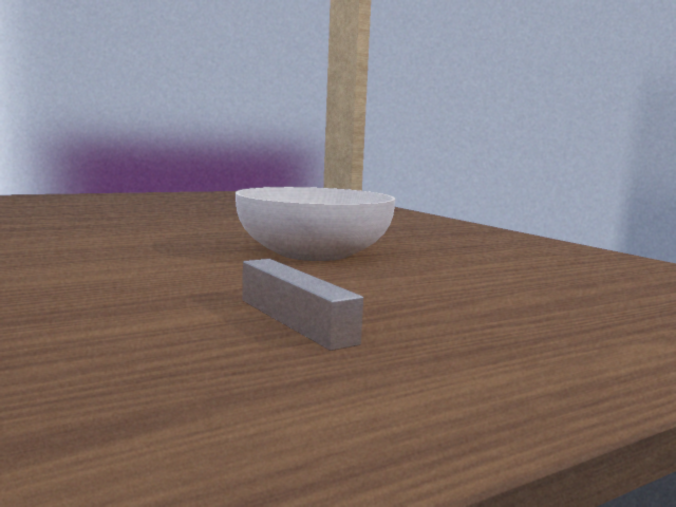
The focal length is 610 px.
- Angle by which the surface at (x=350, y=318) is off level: 90 deg
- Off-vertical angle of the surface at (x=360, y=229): 21 deg
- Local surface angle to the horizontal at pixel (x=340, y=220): 82 deg
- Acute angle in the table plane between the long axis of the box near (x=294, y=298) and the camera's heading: 34 deg
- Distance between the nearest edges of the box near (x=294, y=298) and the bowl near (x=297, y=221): 4 inches
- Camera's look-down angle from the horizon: 11 deg
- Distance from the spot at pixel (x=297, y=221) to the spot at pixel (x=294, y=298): 7 inches
